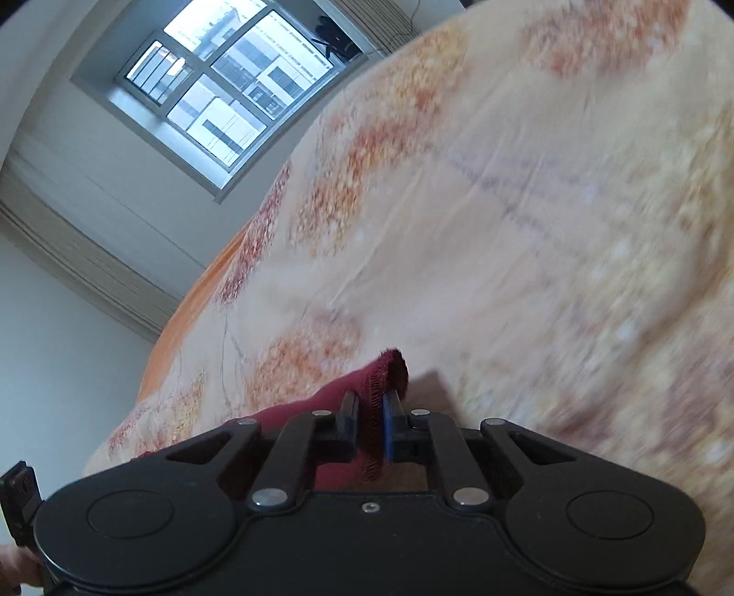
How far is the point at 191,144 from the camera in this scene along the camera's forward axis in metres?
2.219

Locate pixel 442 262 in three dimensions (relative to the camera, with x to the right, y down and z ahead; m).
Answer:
(0.044, -0.033, 0.213)

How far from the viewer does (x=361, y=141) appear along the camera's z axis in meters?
0.298

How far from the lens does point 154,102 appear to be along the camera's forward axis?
2010mm

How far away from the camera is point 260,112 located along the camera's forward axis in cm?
235.6

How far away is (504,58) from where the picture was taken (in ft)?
0.613

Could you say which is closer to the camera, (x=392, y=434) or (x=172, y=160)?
(x=392, y=434)

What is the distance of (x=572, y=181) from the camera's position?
145 mm

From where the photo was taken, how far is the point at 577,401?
116 millimetres

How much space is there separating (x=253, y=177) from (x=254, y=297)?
214.8cm

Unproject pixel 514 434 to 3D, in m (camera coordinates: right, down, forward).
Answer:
(0.038, 0.032, 0.082)

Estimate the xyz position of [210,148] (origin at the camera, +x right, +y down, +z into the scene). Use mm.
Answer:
(-1301, -1343, 2302)

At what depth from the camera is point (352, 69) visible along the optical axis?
1886 millimetres

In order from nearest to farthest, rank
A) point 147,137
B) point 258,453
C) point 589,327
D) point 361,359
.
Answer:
point 258,453 < point 589,327 < point 361,359 < point 147,137

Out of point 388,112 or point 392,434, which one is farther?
point 388,112

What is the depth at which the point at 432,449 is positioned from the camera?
0.078m

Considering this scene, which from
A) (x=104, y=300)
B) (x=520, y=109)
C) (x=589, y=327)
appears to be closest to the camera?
(x=589, y=327)

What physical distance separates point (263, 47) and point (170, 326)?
2.358m

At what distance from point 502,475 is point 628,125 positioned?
0.559ft

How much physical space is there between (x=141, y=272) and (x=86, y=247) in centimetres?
53.8

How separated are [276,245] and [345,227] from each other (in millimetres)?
130

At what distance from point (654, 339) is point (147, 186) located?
8.849 ft

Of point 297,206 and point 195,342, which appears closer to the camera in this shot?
point 297,206
